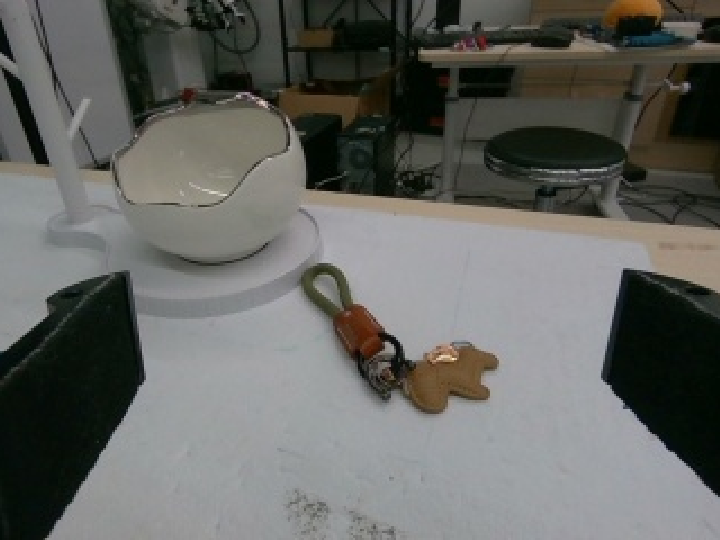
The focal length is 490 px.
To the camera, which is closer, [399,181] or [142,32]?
[399,181]

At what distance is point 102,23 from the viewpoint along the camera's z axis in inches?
87.41

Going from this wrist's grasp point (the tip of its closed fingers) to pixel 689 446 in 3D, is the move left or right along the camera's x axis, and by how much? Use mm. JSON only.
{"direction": "right", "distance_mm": 50}

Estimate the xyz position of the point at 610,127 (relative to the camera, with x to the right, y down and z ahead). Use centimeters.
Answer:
(106.8, -61.3, 218.2)

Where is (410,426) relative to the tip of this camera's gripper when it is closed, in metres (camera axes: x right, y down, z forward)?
(0.025, 0.070, 0.130)

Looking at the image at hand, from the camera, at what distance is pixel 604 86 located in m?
2.265

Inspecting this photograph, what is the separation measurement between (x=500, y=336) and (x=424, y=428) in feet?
0.291

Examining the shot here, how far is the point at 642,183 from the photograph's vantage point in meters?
2.504

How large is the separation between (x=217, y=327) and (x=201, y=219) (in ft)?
0.230

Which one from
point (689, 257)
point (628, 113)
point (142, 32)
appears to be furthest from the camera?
point (142, 32)

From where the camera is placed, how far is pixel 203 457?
0.736ft

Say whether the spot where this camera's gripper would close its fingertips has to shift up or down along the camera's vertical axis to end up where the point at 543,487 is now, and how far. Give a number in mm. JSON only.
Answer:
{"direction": "down", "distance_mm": 86}

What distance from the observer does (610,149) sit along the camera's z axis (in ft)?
4.170

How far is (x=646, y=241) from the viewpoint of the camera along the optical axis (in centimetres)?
43.4

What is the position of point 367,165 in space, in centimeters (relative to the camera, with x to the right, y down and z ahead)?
(2.7, -41.9, 197.1)

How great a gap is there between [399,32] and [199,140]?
276.3 cm

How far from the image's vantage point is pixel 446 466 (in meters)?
0.222

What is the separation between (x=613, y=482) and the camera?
0.216 meters

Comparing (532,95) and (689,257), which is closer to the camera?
(689,257)

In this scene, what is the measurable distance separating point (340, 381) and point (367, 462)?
54 mm

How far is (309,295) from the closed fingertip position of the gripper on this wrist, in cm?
22.4

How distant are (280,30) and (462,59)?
1892 millimetres

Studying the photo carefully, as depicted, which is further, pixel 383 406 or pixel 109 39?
pixel 109 39

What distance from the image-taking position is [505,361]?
28.3cm

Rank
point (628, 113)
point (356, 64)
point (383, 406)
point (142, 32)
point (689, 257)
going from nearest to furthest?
point (383, 406) < point (689, 257) < point (628, 113) < point (142, 32) < point (356, 64)

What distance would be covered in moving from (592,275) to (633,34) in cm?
163.8

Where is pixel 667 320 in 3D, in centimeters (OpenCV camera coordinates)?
(4.8, 0.8, 8.2)
